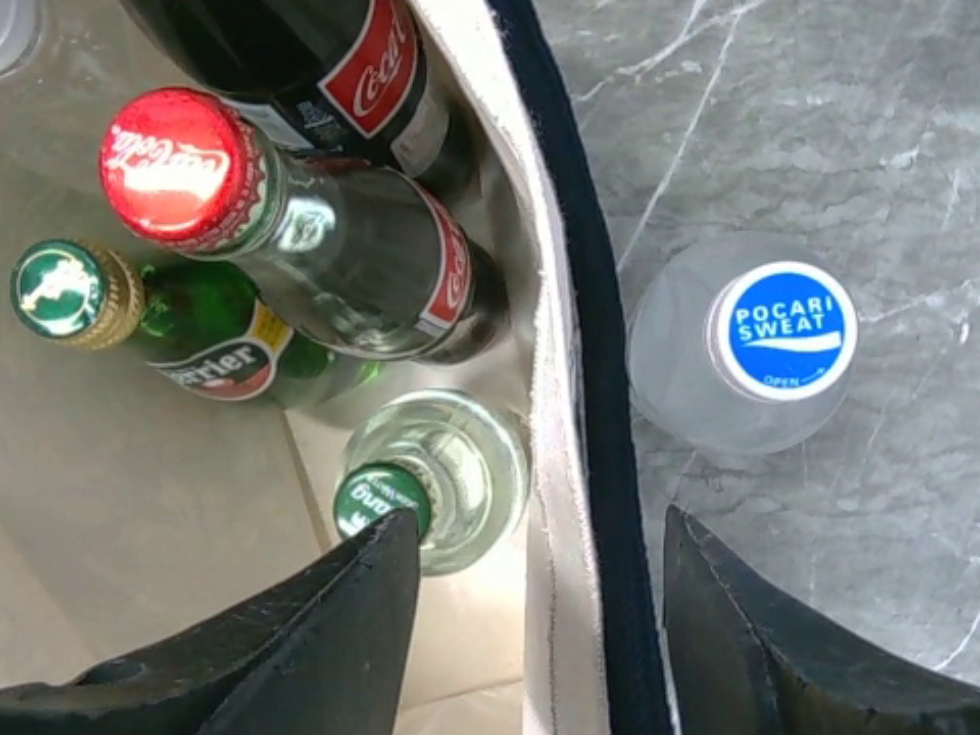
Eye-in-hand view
Prompt: Give me the depth of the red-capped cola bottle near (297, 31). Write numbers in words.
Response: Eight inches.

Prompt: Am I right that the red cap near (184, 174) is wider than 2.5 inches?
Response: No.

Prompt: Could you estimate how far the Pocari Sweat bottle near (742, 327) is from the camera? Write numbers in words.
Response: Seven inches.

Prompt: Which of the beverage near (442, 456) and the red cap near (184, 174) is the camera farther from?
Response: The beverage.

Prompt: Could you work out the distance between the Pocari Sweat bottle near (742, 327) and the red-capped cola bottle near (297, 31)? Write numbers in words.
Response: Five inches.

